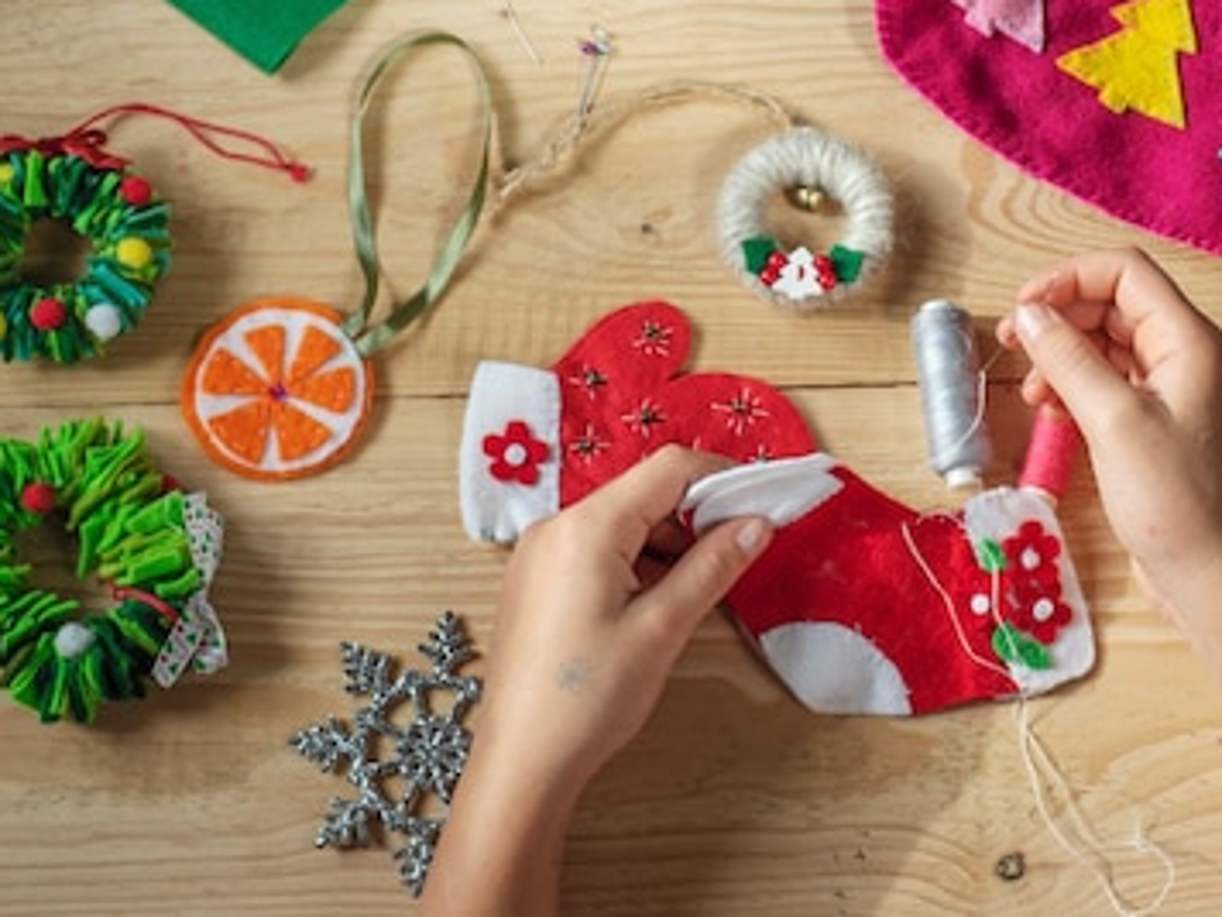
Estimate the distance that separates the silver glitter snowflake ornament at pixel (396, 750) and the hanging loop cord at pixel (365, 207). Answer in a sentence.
That's roughly 0.155 metres.
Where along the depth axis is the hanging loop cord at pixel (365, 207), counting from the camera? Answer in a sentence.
The camera is 0.890 metres from the hanging loop cord at pixel (365, 207).
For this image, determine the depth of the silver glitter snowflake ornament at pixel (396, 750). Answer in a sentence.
The silver glitter snowflake ornament at pixel (396, 750) sits about 0.853 metres away.
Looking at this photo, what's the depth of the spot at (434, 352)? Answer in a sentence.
It's 0.885 metres away.
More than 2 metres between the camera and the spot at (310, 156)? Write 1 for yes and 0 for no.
0
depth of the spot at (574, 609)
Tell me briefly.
About 0.822 metres.
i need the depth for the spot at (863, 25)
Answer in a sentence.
It's about 0.913 metres away.
